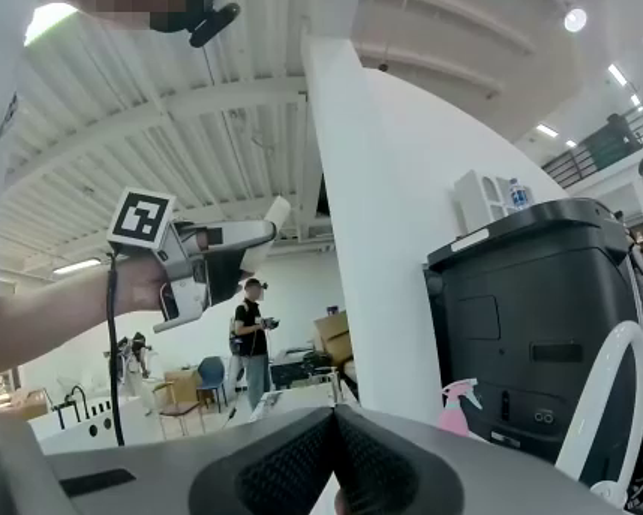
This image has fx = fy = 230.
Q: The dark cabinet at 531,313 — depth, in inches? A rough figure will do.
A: 15in from the camera.
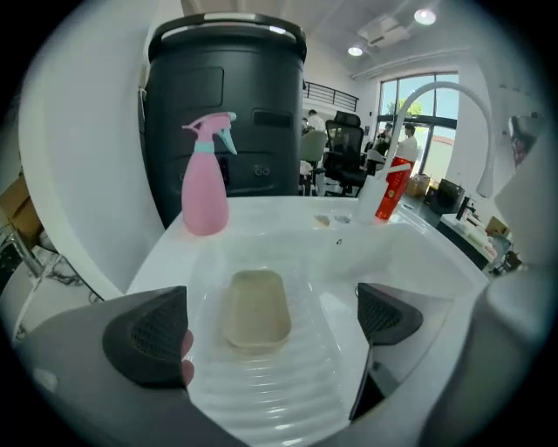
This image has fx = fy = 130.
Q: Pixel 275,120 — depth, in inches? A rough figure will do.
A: 13in from the camera.
